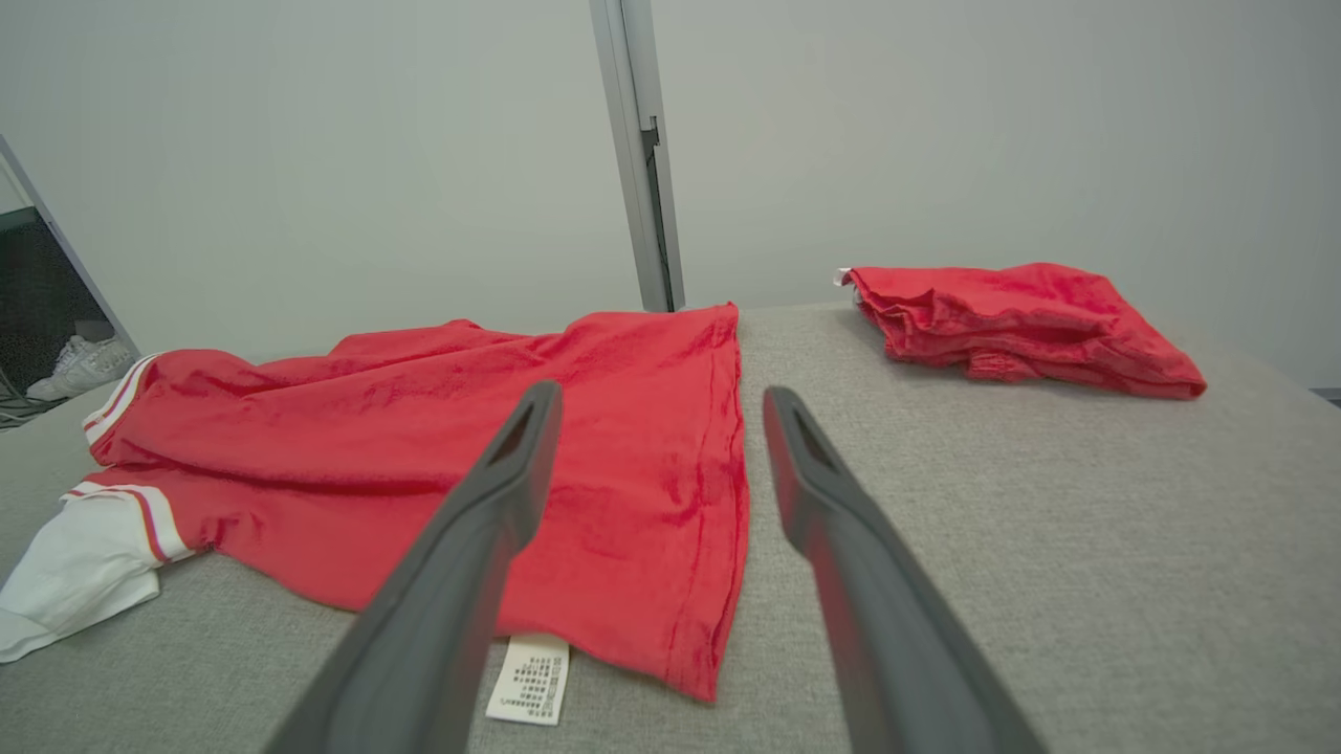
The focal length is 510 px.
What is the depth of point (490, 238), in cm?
71.5
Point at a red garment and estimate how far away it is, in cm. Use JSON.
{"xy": [1031, 320], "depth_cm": 26.3}
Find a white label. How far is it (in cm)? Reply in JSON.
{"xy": [532, 679], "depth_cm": 17.9}
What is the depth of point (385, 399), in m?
0.332
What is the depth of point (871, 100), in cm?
57.4
